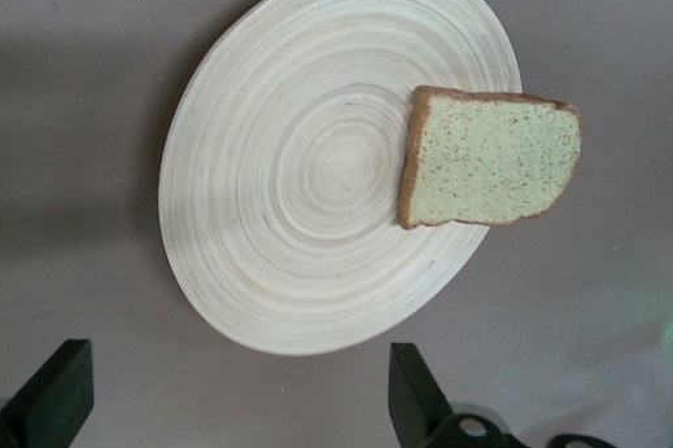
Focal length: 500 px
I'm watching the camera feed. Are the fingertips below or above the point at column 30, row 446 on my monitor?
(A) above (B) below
(A)
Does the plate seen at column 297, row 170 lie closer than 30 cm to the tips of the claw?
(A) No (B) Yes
(B)
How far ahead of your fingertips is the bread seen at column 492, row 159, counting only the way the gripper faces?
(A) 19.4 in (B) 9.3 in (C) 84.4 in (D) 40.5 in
(B)
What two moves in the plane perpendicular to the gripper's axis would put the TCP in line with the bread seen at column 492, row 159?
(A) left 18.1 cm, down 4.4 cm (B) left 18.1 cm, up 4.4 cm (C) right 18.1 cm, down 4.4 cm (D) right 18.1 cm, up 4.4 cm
(D)
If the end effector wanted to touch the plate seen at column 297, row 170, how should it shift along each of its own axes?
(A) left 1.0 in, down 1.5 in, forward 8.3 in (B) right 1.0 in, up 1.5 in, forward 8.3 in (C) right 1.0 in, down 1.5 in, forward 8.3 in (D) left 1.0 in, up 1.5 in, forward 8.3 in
(B)
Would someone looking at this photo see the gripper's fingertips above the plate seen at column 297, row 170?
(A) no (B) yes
(A)
